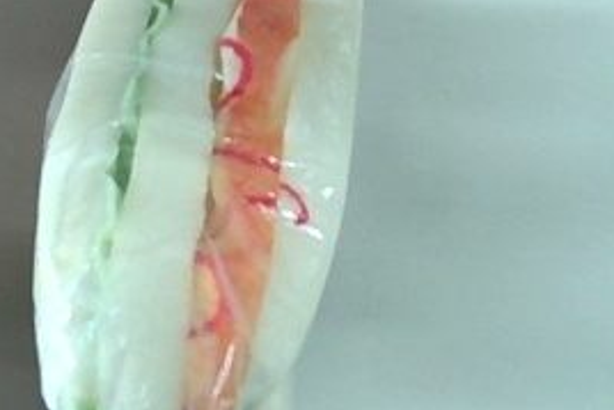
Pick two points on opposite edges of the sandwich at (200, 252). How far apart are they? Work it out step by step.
Real span ≈ 4.1 cm
Edges: (38, 233), (329, 267)
Apparent span = sqrt((329 - 38)^2 + (267 - 233)^2) = 293 px
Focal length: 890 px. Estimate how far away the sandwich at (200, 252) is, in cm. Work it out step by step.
Distance = focal length * real span / apparent span = 890 * 4.1 / 293 = 12.5 cm
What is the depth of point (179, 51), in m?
0.14
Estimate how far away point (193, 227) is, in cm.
12.1
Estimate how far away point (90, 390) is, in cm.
11.4
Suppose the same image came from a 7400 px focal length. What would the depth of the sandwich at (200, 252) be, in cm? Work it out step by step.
Distance = focal length * real span / apparent span = 7400 * 4.1 / 293 = 103.5 cm
